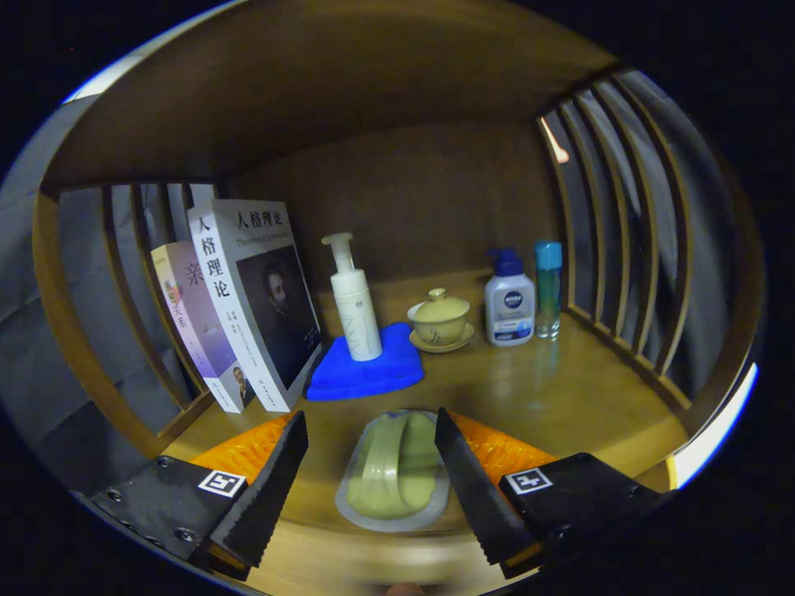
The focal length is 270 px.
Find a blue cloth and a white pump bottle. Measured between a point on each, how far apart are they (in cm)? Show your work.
Blue cloth: at (348, 379), depth: about 28.8 cm
White pump bottle: at (348, 280), depth: about 30.6 cm
Gap in the image plane: about 12.6 cm
Depth gap = 30.6 - 28.8 = 1.8 cm
Straight-line distance = sqrt(gap in the image plane^2 + depth gap^2) = sqrt(12.6^2 + 1.8^2) = 12.7 cm
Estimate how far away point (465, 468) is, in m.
0.087
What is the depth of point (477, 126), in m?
0.284
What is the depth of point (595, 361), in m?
0.230
